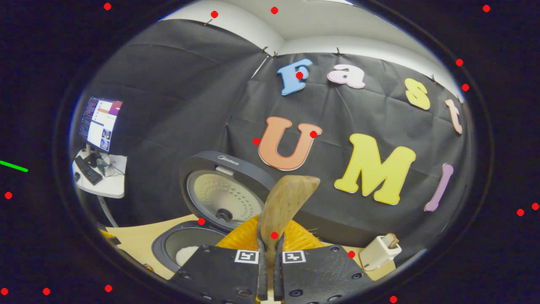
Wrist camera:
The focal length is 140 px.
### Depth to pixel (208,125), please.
87.0 centimeters

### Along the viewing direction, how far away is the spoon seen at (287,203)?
9.5 centimeters

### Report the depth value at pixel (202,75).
70.7 centimeters

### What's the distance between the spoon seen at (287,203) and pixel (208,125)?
94.5 centimeters

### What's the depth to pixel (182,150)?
81.8 centimeters

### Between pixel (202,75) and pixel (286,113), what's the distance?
68.3 centimeters

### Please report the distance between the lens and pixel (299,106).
76.6 centimeters

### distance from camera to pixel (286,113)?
80.2 centimeters

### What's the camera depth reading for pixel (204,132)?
86.9 centimeters

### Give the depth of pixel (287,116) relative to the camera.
79.7 centimeters

